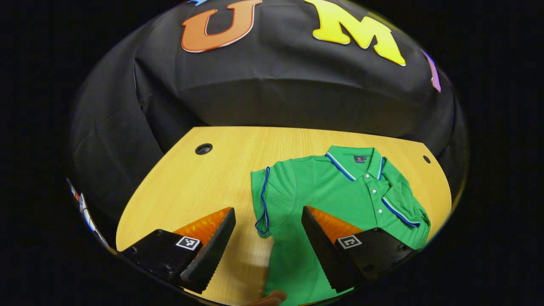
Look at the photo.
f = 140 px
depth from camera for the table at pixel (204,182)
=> 247 millimeters.
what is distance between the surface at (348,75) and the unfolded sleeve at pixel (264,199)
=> 400 millimeters.
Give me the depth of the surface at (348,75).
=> 261 millimeters.
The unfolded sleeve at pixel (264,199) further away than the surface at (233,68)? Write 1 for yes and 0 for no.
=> 0
